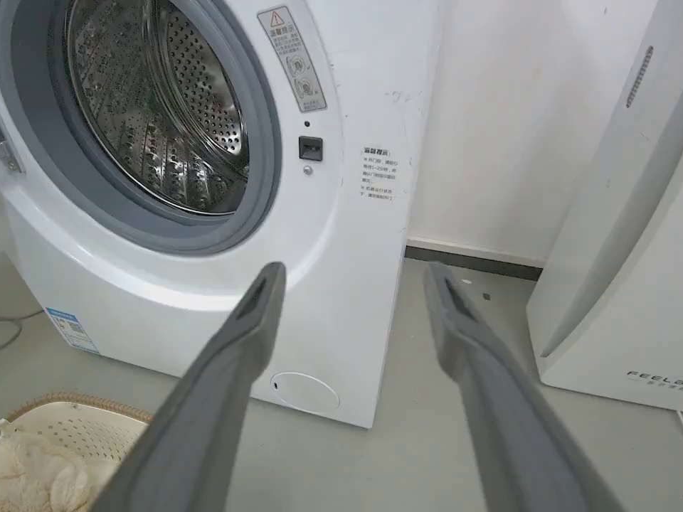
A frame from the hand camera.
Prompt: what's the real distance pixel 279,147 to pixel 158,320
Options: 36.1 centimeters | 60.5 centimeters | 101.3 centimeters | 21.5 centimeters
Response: 36.1 centimeters

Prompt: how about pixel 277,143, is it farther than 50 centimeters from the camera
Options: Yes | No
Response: No

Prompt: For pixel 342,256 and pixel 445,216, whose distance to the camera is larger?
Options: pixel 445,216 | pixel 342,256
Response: pixel 445,216

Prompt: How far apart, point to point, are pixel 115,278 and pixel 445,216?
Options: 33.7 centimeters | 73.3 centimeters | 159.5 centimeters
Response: 73.3 centimeters

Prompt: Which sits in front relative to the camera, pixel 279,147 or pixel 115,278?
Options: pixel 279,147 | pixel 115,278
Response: pixel 279,147

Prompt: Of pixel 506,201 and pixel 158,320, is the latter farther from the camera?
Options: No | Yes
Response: No

